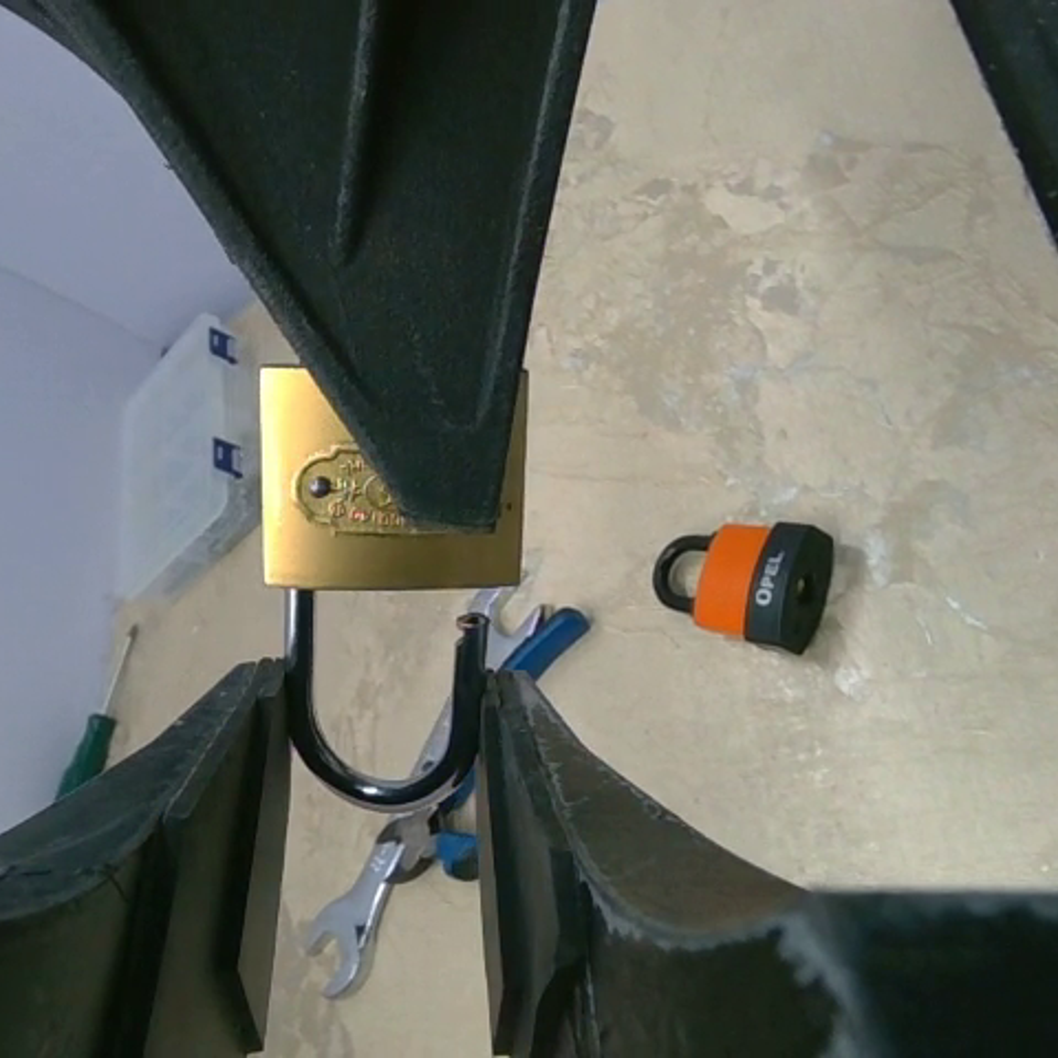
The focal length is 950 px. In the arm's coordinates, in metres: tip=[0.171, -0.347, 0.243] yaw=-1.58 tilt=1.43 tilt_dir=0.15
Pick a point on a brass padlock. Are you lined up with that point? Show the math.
Brass padlock: pixel (338, 497)
Where the gripper would land if lowered straight down: (975, 873)
Gap right in the image ~ 0.023 m, after correcting for the viewing angle (in raw pixels, the point is left of the landing spot)
Gap up in the image ~ 0.014 m
Image right, in the arm's axes = (cos(yaw), sin(yaw)) = (cos(-1.58), sin(-1.58)) = (-0.009, -1.000)
Image up, in the arm's axes = (-sin(yaw), cos(yaw)) = (1.000, -0.009)
Move = gap right * image right + gap up * image up = 0.023 * (-0.009, -1.000) + 0.014 * (1.000, -0.009) = (0.014, -0.023) m
Goal = tip + move = (0.171, -0.347) + (0.014, -0.023) = (0.185, -0.370) m
Length of the move = sqrt(0.014**2 + (-0.023)**2) = 0.027 m
Lined up (within 0.02 m)? 0.027 >= 0.02, so no
